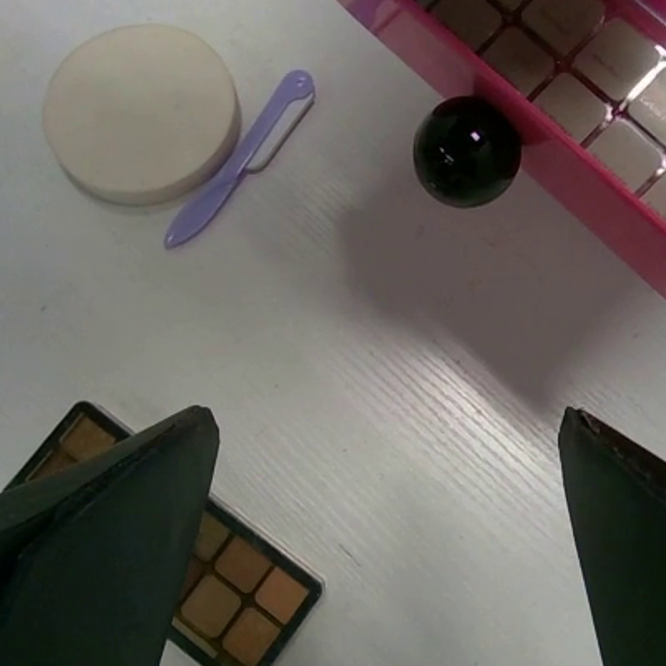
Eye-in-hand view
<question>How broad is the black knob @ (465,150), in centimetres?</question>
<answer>3 cm</answer>
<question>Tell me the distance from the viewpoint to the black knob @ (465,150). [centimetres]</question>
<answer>18 cm</answer>
